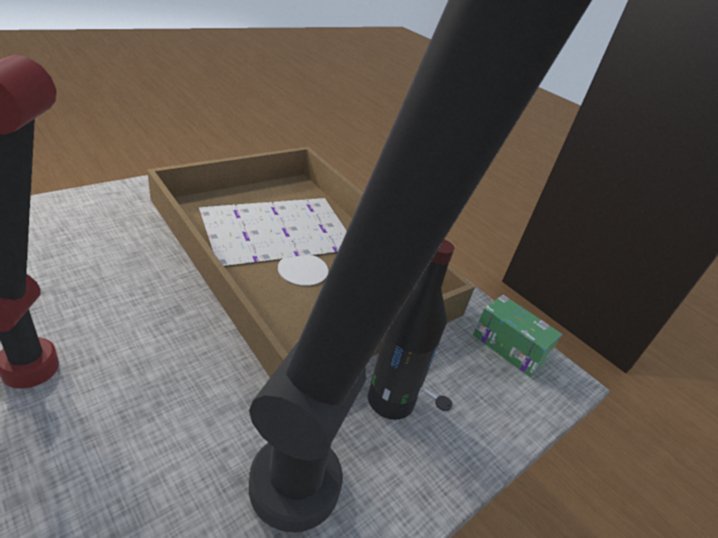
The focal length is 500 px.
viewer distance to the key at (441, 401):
791 millimetres.
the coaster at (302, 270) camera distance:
985 millimetres.
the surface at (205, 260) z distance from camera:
889 millimetres.
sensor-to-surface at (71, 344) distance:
762 millimetres.
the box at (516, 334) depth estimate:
857 millimetres.
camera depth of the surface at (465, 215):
2886 millimetres.
